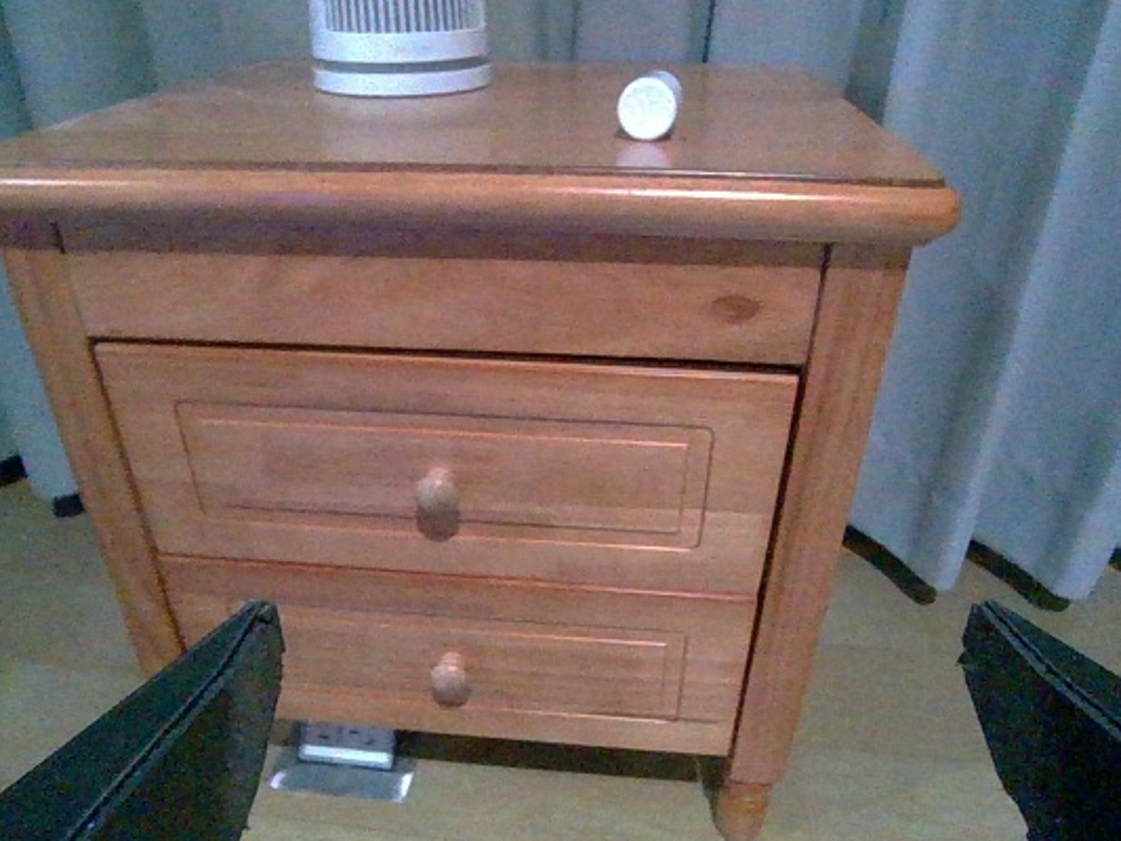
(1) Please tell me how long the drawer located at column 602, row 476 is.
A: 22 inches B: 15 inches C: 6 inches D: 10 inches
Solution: B: 15 inches
